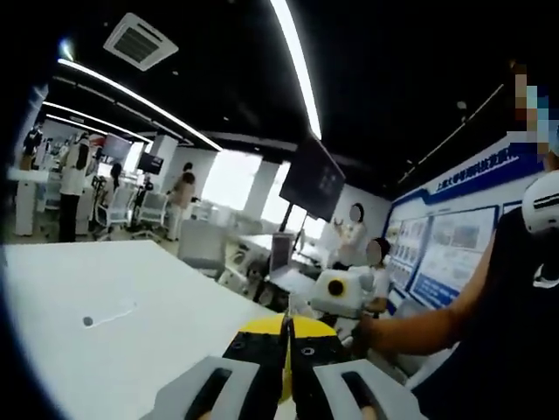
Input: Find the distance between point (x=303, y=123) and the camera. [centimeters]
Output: 314.2 centimeters
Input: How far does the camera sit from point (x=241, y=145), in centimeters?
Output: 492.4 centimeters
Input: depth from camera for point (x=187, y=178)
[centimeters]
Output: 310.3 centimeters
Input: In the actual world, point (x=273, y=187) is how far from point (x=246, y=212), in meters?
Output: 1.008 meters
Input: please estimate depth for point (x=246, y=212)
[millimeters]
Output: 5042 millimeters
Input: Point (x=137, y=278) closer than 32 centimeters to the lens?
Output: no
